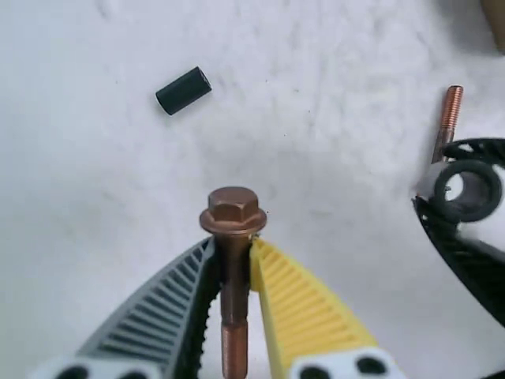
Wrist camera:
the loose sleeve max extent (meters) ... 0.038
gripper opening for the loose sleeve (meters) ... 0.019
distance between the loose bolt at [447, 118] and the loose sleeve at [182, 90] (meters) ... 0.185
